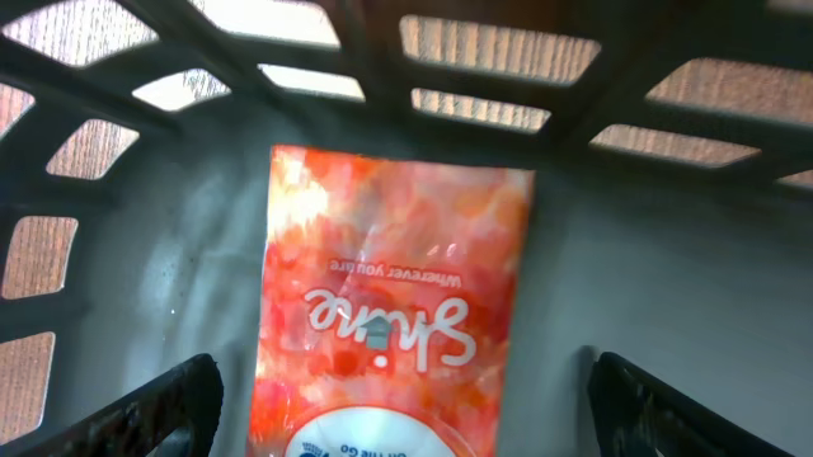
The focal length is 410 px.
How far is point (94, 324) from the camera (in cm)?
10.6
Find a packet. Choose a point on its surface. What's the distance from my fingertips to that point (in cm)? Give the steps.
Where the fingertips would meet: pixel (403, 375), depth ≈ 9.5 cm
Packet: pixel (396, 234), depth ≈ 7.6 cm
Ahead = object depth − fingertip depth = 7.6 − 9.5 = -1.9 cm
Right of the fingertips ≈ -0.1 cm
Down from the fingertips ≈ -3.3 cm
Straight-line distance = √(ahead² + right² + down²) = √((-1.9)² + (-0.1)² + (-3.3)²) = 3.8 cm
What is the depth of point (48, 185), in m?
0.086
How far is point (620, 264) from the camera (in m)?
0.099
